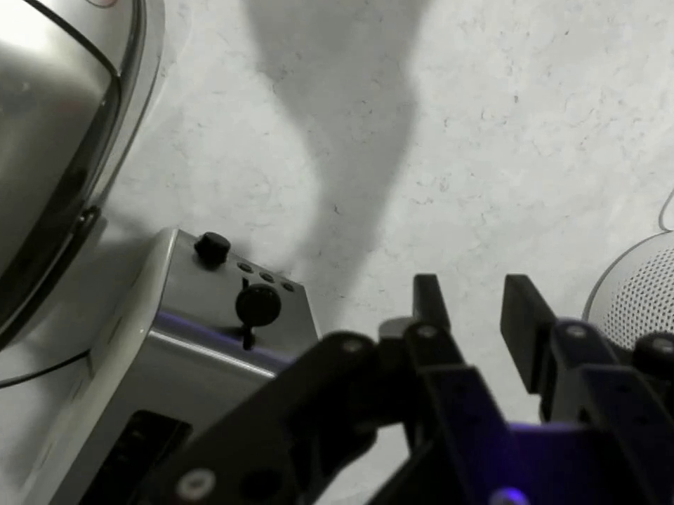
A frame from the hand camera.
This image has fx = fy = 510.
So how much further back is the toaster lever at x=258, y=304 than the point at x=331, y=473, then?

9.9 inches

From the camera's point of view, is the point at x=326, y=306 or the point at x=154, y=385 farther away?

The point at x=326, y=306

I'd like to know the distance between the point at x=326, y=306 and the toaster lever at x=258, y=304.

7.7 inches

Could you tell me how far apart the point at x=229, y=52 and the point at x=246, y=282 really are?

7.6 inches

